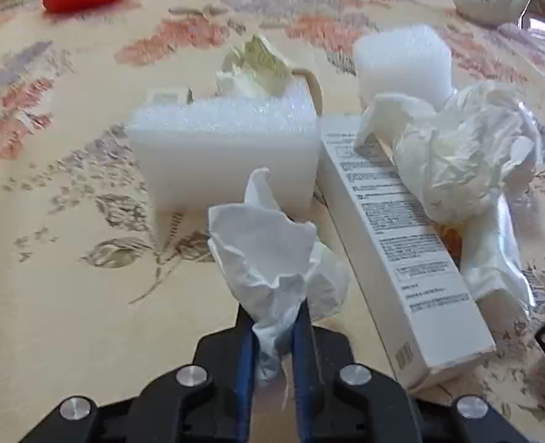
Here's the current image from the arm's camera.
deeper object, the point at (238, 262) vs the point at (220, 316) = the point at (220, 316)
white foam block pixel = (224, 151)
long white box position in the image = (399, 249)
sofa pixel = not in this picture
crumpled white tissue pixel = (276, 261)
